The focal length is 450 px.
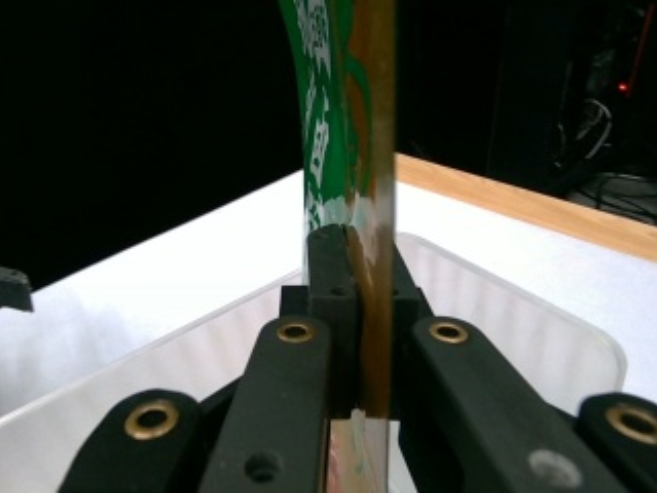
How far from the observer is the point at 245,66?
1.11m

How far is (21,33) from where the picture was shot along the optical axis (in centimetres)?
82.6

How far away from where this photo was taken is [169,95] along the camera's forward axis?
1030mm

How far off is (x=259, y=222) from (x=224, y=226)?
37mm

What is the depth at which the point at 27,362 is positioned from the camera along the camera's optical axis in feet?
1.06

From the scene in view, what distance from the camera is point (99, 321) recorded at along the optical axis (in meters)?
0.35

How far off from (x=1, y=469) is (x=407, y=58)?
55.46 inches

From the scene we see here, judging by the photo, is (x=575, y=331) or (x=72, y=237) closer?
(x=575, y=331)

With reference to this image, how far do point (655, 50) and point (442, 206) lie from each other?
165.8cm

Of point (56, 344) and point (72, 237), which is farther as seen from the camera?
point (72, 237)

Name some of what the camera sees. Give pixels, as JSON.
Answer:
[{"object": "pouch", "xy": [354, 134]}]

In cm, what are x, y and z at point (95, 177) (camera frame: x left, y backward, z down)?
(54.1, -100.7, -16.0)

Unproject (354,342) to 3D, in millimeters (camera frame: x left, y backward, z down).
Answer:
(-5, -83, 18)

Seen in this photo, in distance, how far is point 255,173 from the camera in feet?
4.09

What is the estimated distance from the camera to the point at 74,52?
889mm

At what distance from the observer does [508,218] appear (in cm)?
40.6

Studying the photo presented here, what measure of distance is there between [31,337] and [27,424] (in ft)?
0.72

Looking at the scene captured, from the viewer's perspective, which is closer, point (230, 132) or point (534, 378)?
point (534, 378)
